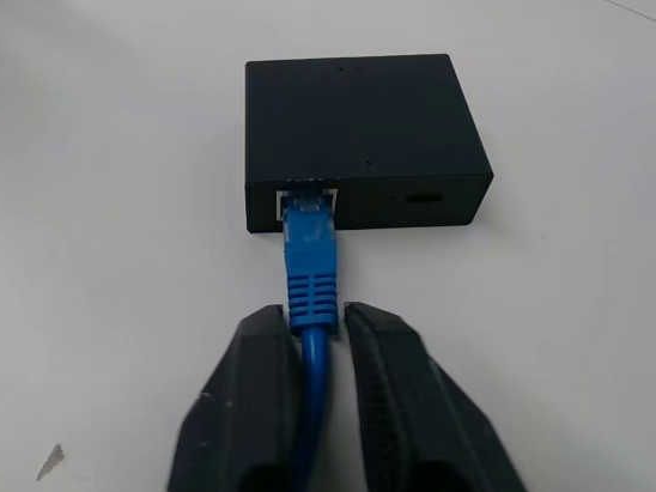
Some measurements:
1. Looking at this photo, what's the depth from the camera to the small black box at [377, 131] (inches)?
About 4.6 in
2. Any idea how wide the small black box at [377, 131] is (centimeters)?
About 5.8 cm
